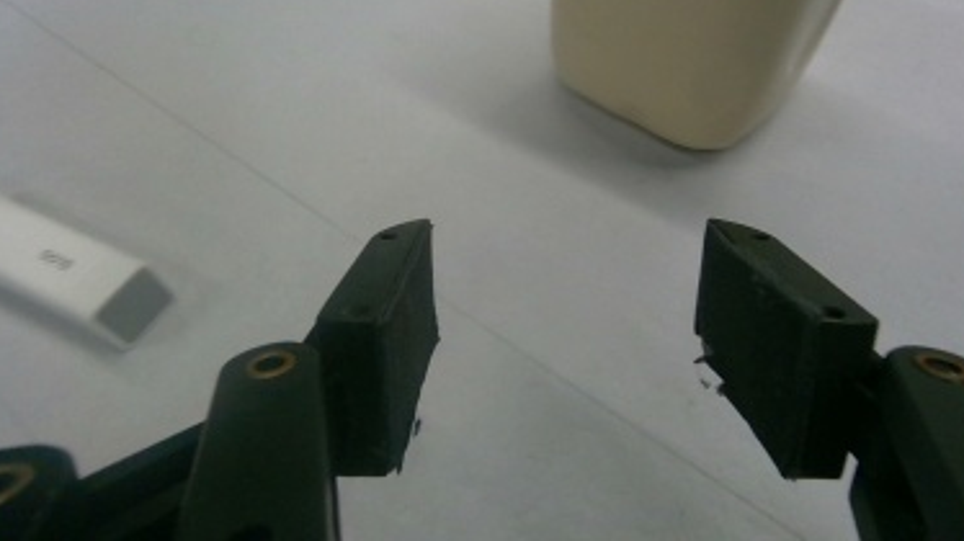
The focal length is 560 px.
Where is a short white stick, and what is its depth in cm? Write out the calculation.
Position in the image: (63, 271)
Edge pixels: (39, 305), (78, 230)
Span in pixels = sqrt((78 - 39)^2 + (305 - 230)^2) = 85 px
Physical span ≈ 2.2 cm
Depth = focal length * physical span / span in pixels = 560 * 2.2 / 85 = 14.5 cm
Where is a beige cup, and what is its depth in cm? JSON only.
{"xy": [694, 14], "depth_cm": 15.6}
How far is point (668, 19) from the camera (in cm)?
16.2
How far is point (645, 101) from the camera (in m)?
0.189
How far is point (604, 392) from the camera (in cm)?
14.7
